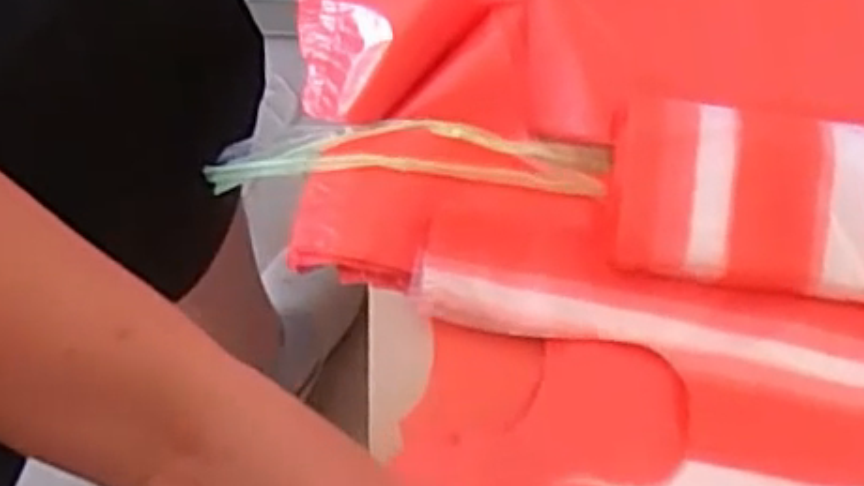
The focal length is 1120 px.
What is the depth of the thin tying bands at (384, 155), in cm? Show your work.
Endpoints: (219, 162), (608, 170)
Actual size ≈ 20.1 cm
Apparent size = √((608 - 219)² + (170 - 162)²) = 389 px
Depth = focal length · actual size / apparent size = 1120 · 20.1 / 389 = 57.9 cm
